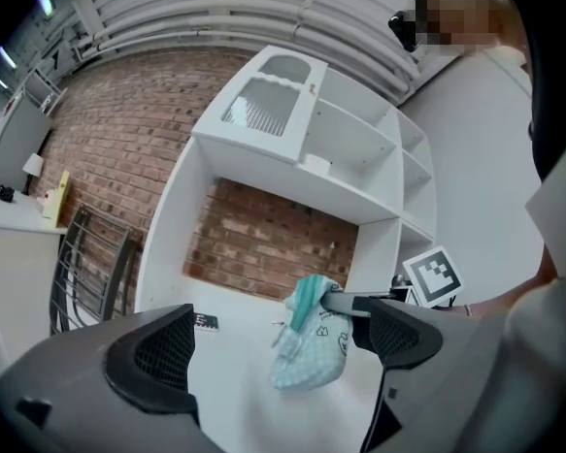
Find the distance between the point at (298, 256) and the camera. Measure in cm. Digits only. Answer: 66.8
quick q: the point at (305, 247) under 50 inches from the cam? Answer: Yes
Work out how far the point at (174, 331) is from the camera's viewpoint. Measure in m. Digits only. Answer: 0.067
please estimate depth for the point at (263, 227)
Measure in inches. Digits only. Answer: 25.5
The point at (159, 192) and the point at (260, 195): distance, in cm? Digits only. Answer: 48.9
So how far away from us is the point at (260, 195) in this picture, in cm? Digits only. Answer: 66.2
